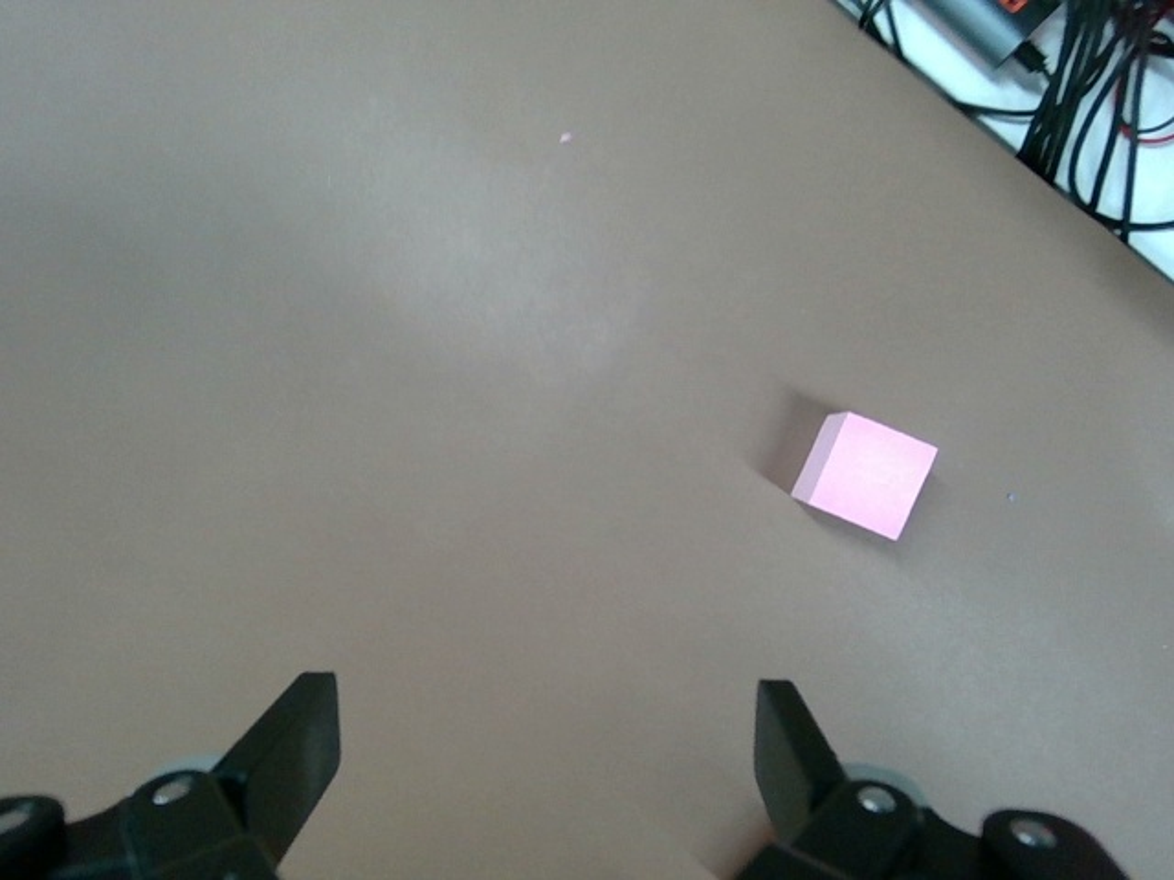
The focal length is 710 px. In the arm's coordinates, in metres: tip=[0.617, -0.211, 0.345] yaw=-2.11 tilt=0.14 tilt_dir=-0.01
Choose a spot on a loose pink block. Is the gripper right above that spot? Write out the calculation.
Loose pink block: pixel (866, 473)
Where the gripper would land: (615, 550)
Offset right in the picture ≈ 0.159 m
Offset up in the picture ≈ 0.052 m
Picture right, in the arm's axes = (cos(yaw), sin(yaw)) = (cos(-2.11), sin(-2.11)) = (-0.513, -0.858)
Picture up, in the arm's axes = (-sin(yaw), cos(yaw)) = (0.858, -0.513)
Move = offset right * picture right + offset up * picture up = 0.159 * (-0.513, -0.858) + 0.052 * (0.858, -0.513) = (-0.037, -0.163) m
Goal = tip + move = (0.617, -0.211) + (-0.037, -0.163) = (0.580, -0.374) m
Distance to move = sqrt((-0.037)^2 + (-0.163)^2) = 0.167 m
Lined up (within 0.02 m)? 0.167 >= 0.02, so no
